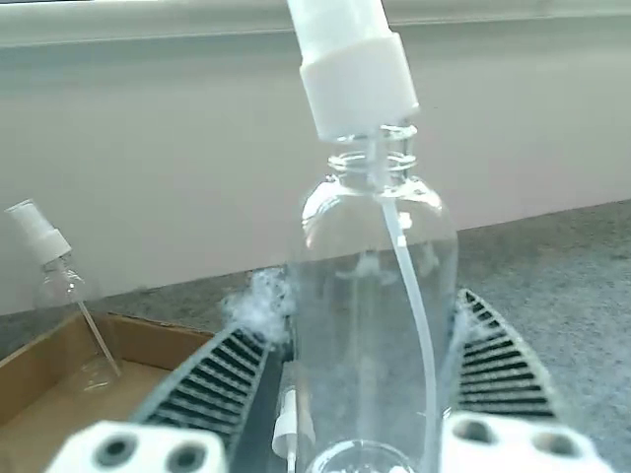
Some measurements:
Q1. What is the distance between the camera and point (507, 296)? [inches]
A1. 16 inches

Q2. What is the distance between the camera and the bottle at pixel (375, 295)? [inches]
A2. 4 inches

Q3. What is the distance between the camera and point (129, 62)? [inches]
A3. 15 inches

Q4. What is the distance between the camera and point (256, 355)? [inches]
A4. 4 inches

